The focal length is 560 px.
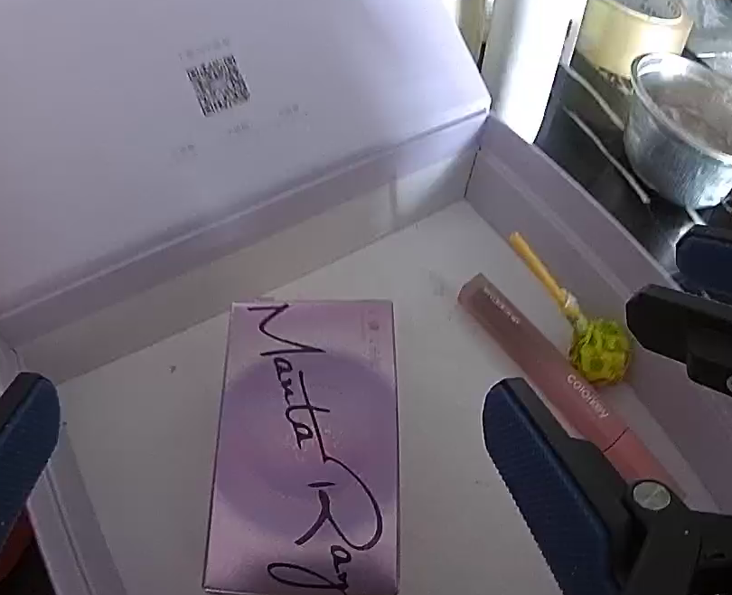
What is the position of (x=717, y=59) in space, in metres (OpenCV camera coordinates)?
(1.044, -0.616, 1.253)

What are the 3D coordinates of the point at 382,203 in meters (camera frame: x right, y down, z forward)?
(0.007, -0.040, 0.233)

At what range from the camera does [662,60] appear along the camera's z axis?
0.927ft

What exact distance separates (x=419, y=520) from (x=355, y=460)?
0.06 m

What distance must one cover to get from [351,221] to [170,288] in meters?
0.08

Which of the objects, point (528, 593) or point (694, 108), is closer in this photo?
point (528, 593)

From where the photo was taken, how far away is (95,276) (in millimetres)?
170

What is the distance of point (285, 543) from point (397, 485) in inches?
1.29

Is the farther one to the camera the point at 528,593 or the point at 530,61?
the point at 530,61

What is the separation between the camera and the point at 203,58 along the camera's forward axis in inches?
7.01

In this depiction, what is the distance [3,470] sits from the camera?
79mm

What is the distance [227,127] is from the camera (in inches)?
7.20

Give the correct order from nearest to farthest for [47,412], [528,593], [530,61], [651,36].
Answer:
[47,412] < [528,593] < [530,61] < [651,36]

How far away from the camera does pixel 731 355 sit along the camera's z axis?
108mm

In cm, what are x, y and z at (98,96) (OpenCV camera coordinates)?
(-9.0, -6.8, 16.5)

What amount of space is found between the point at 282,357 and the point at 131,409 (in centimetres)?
8.3

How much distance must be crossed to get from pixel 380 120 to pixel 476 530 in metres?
0.16

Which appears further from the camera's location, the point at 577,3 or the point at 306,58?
the point at 577,3

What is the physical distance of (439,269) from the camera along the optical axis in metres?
0.25

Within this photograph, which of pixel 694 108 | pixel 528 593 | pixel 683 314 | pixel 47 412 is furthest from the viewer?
pixel 694 108

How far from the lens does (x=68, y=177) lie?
0.16 metres

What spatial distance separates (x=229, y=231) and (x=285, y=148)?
3.6 cm

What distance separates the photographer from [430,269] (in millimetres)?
247
